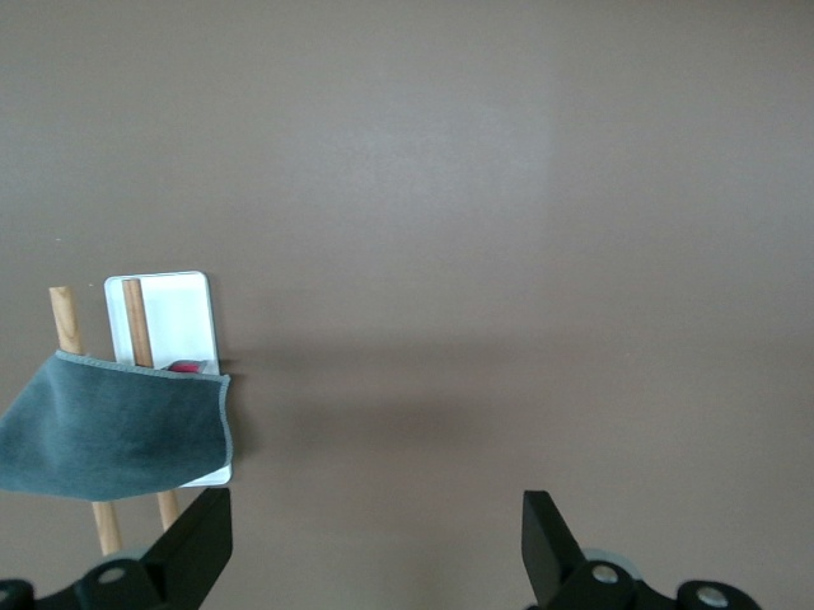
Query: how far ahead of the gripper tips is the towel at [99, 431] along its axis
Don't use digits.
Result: Two hundred thirty-four millimetres.
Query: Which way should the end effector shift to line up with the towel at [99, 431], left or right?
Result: Left.
